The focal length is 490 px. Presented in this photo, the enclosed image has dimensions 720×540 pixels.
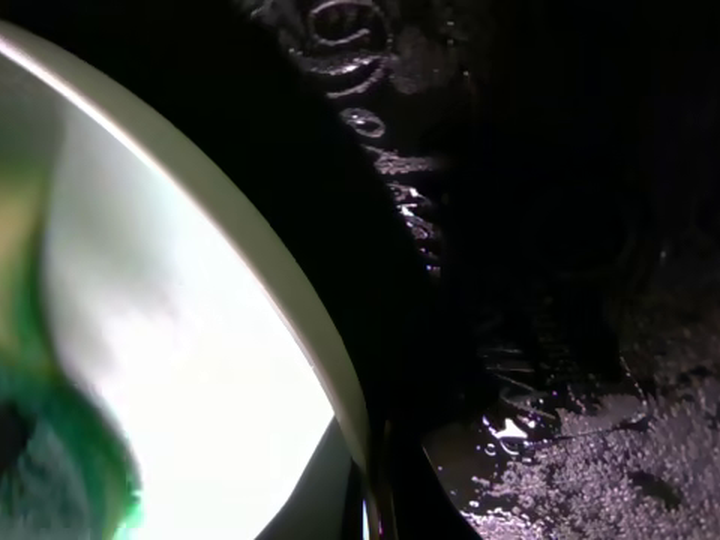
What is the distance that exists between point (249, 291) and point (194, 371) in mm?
30

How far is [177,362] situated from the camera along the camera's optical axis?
11.3 centimetres

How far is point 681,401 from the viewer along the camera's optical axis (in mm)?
77

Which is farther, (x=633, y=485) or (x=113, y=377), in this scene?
(x=113, y=377)

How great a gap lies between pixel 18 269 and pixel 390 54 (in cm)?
10.2

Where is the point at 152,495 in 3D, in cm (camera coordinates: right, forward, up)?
(-5.8, 13.6, -6.3)

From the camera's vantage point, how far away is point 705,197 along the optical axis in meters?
0.063

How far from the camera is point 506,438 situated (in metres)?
0.091

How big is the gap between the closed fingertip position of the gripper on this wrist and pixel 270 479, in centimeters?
3.6

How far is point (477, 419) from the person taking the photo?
0.092 metres

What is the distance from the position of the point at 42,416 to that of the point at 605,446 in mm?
134

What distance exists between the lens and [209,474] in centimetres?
12.6

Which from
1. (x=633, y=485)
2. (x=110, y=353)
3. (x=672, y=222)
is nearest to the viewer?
(x=672, y=222)

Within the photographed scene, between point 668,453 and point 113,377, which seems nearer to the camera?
point 668,453

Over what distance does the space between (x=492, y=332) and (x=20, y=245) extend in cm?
10.7

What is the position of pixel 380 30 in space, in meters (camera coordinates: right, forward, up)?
(0.003, 0.067, 0.033)

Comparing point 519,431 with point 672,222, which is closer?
point 672,222

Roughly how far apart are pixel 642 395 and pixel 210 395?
8.9 cm

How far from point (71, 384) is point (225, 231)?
0.077 metres

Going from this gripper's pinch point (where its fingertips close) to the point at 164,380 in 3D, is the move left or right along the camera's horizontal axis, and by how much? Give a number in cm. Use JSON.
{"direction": "left", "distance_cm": 4.7}

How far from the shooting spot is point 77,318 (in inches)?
4.62

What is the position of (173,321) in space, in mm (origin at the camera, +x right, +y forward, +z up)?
(-41, 108, -11)

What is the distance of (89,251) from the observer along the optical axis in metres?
0.107

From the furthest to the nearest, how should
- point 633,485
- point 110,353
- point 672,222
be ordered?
point 110,353 → point 633,485 → point 672,222

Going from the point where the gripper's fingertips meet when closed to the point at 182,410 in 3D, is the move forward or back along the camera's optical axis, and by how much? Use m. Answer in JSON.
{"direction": "forward", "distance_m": 0.025}

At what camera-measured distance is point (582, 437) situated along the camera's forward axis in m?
0.086

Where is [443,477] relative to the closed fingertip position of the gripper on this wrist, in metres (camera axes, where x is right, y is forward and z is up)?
(0.017, 0.006, -0.009)
